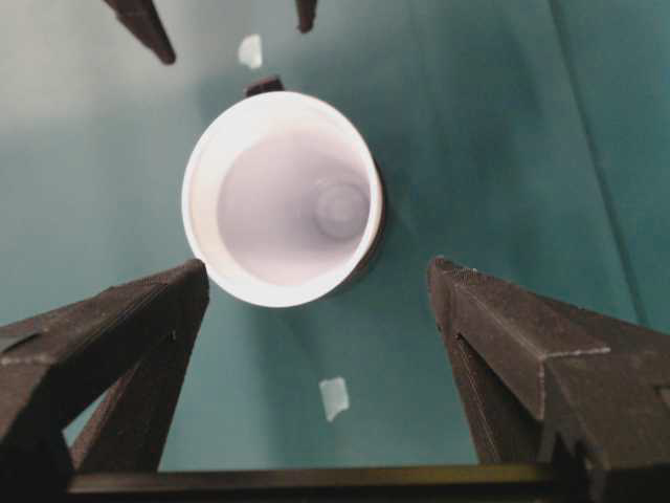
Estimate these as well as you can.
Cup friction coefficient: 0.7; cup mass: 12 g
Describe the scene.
A white cup is seen from above, with its open end facing the camera, over a green surface. Dark gripper jaws reach in from the left and right, and two more dark tips show at the top. Small pale patches are visible on the surface above and below the cup.
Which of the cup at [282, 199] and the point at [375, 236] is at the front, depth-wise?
the point at [375, 236]
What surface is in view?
It is a smooth, dark green or teal surface with a few small pale patches on it.
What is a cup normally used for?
A cup is normally used for holding drinks.
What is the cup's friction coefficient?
0.7
